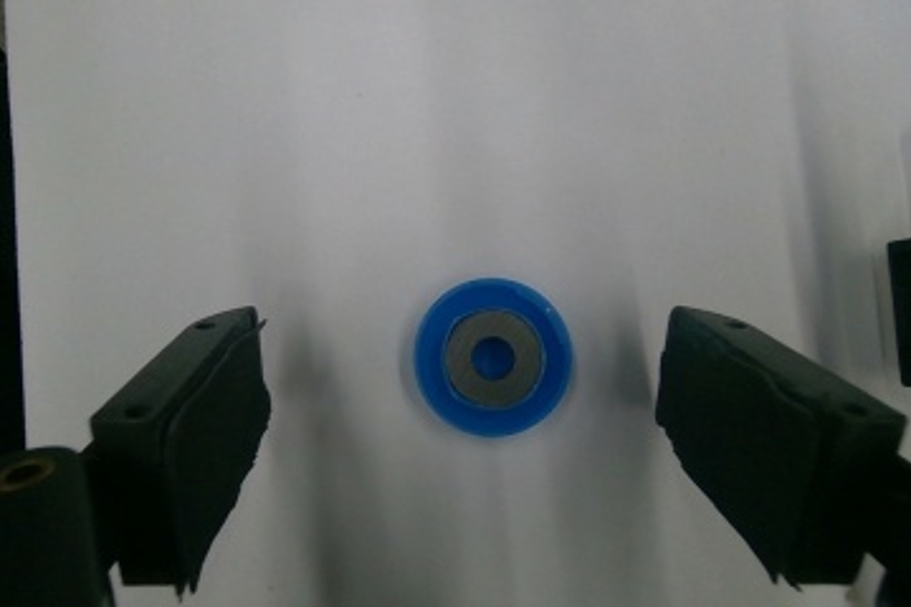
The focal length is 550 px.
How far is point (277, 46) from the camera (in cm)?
11.3
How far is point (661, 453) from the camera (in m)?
0.107
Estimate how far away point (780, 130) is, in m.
0.108
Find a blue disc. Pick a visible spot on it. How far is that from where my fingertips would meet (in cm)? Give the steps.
Where the fingertips would meet: pixel (455, 335), depth ≈ 11.2 cm
Blue disc: pixel (482, 297), depth ≈ 10.2 cm
Ahead = object depth - fingertip depth = 10.2 - 11.2 = -1.0 cm
Right of the fingertips ≈ 0.4 cm
Down from the fingertips ≈ -0.8 cm
Straight-line distance = sqrt(ahead^2 + right^2 + down^2) = sqrt((-1.0)^2 + 0.4^2 + (-0.8)^2) = 1.3 cm
